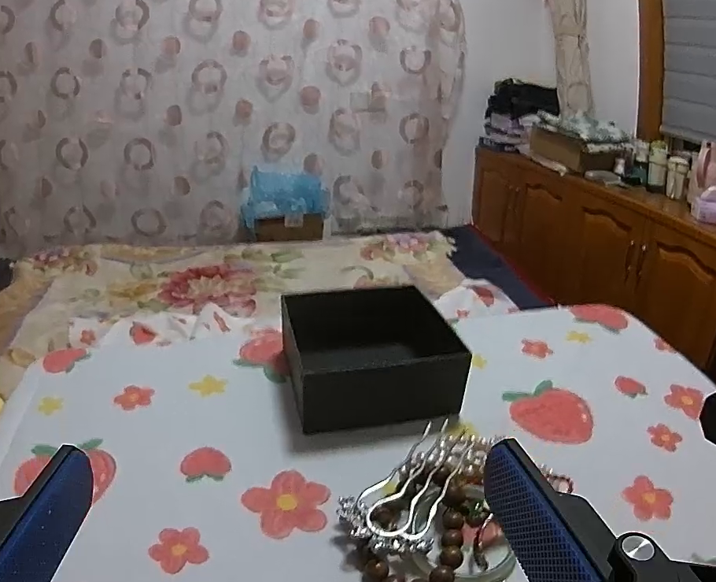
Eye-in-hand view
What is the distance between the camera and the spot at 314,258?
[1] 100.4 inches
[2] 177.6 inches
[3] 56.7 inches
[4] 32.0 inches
[3]
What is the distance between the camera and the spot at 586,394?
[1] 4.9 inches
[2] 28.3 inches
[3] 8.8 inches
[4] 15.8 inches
[4]
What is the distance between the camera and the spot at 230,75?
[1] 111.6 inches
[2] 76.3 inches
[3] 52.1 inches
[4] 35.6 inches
[2]
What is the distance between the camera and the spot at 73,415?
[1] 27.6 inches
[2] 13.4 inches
[2]
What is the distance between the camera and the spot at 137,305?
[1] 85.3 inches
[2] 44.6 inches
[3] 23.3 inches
[2]
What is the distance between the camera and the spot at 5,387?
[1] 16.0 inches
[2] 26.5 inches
[2]
